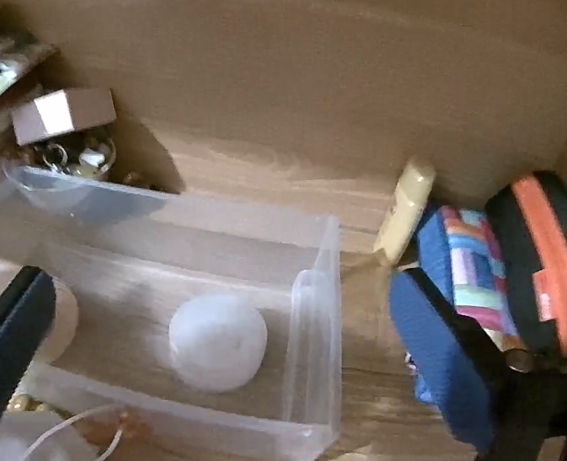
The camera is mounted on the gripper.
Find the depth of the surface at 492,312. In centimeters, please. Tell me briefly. It's 26.9 cm away.
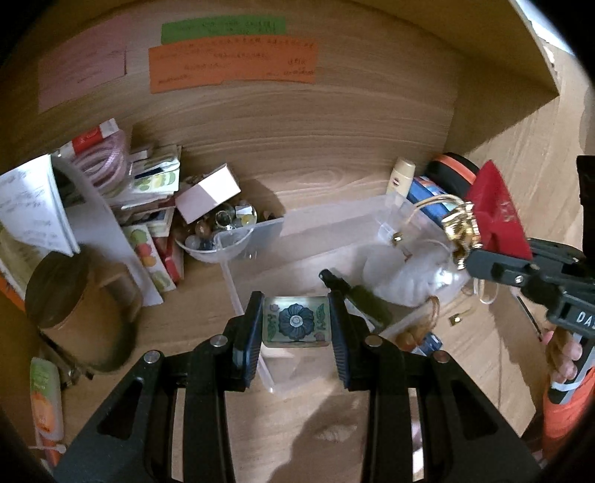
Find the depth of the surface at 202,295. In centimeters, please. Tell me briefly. It's 25.4 cm away.
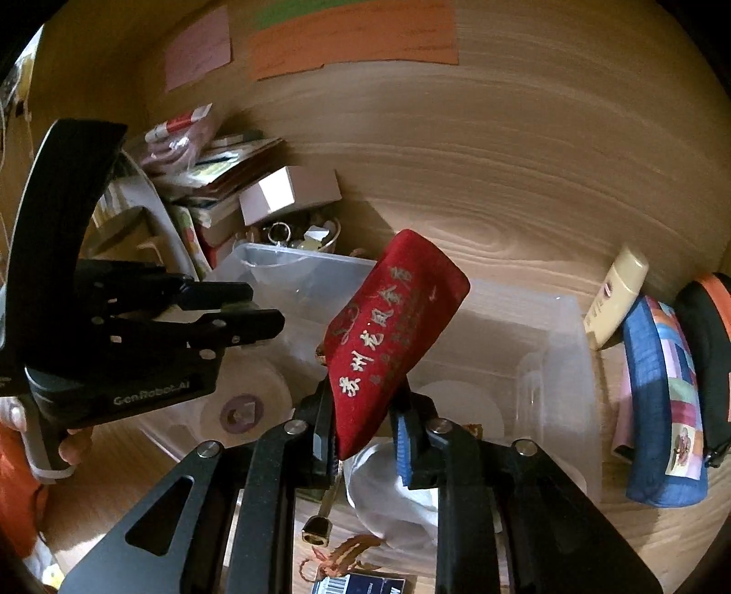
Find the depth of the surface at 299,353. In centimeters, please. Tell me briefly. It's 22.7 cm away.
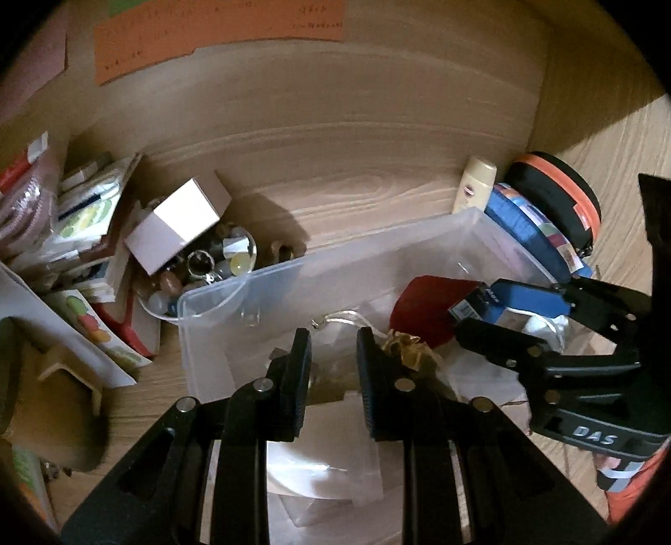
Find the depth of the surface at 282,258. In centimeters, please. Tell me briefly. It's 24.9 cm away.
